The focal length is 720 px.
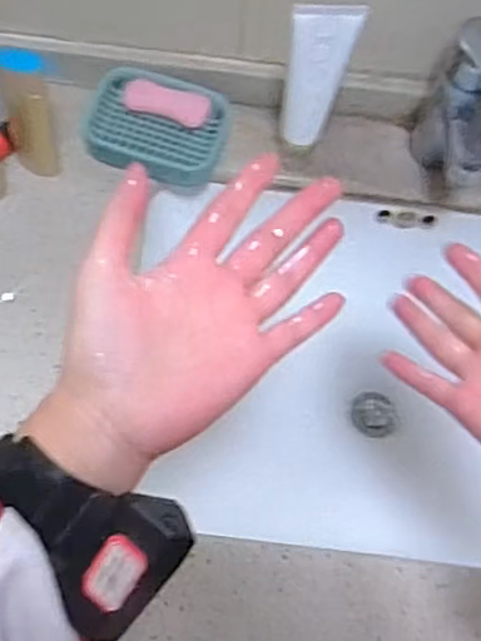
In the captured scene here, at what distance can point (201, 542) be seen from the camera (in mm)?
567

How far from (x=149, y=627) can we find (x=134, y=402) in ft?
1.010

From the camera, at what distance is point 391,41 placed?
78.4 centimetres

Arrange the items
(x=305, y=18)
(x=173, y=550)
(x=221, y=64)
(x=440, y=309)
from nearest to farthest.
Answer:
(x=173, y=550) < (x=440, y=309) < (x=305, y=18) < (x=221, y=64)

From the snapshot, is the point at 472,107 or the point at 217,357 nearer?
the point at 217,357

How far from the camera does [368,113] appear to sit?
80.1 centimetres

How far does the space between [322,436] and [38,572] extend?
0.587 meters

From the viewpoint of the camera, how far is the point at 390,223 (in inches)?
32.54

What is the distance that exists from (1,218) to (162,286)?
0.436 metres

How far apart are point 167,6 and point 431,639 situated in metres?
0.641

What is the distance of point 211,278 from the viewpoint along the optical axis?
0.351 m

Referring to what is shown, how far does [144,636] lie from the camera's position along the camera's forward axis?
20.99 inches

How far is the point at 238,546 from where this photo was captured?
0.569 metres

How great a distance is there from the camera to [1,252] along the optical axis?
2.288ft

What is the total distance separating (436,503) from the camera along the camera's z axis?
0.743 m

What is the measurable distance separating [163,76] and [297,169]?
0.552 ft

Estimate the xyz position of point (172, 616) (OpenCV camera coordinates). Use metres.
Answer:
(-0.053, 0.234, 0.540)

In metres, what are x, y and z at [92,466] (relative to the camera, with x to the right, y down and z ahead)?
(-0.064, 0.063, 0.298)

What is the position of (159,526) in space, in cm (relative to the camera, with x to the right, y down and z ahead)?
(-3.2, 8.2, 27.6)

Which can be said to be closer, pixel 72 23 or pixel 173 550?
pixel 173 550

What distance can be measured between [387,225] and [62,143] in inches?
14.30

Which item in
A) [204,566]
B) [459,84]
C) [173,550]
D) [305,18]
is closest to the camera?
[173,550]

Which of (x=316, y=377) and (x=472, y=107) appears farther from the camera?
(x=316, y=377)
